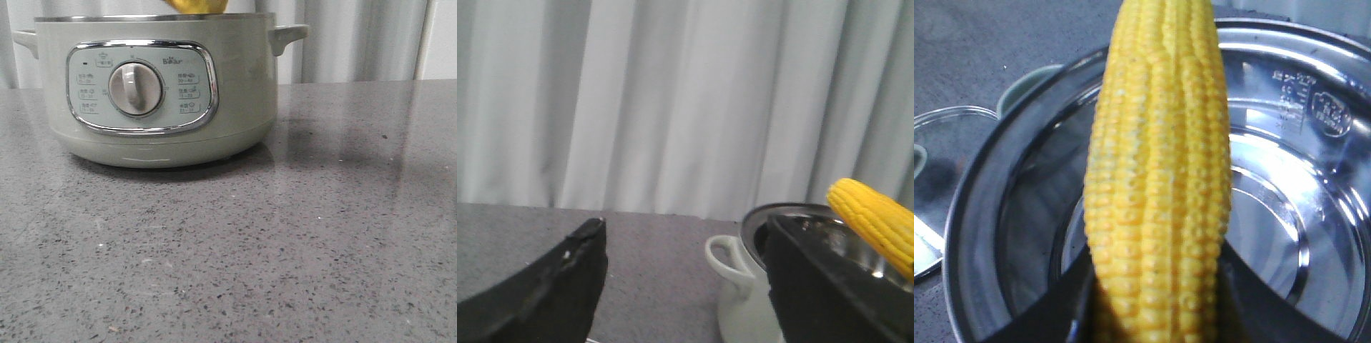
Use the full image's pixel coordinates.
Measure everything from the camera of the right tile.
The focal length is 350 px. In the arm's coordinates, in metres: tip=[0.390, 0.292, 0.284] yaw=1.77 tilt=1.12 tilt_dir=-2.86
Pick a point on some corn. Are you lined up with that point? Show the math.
Corn: pixel (1159, 178)
Spot straight below the gripper: (1147, 258)
Error right in the image ≈ 0.011 m
Error up in the image ≈ -0.002 m
Image right, in the arm's axes = (cos(yaw), sin(yaw)) = (cos(1.77), sin(1.77)) = (-0.198, 0.980)
Image up, in the arm's axes = (-sin(yaw), cos(yaw)) = (-0.980, -0.198)
Move = error right × image right + error up × image up = 0.011 × (-0.198, 0.980) + (-0.002) × (-0.980, -0.198) = (0.000, 0.011) m
Target = tip + move = (0.390, 0.292) + (0.000, 0.011) = (0.390, 0.303) m
Length of the move = √(0.000² + 0.011²) = 0.011 m
Lined up (within 0.02 m)? 0.011 < 0.02, so yes
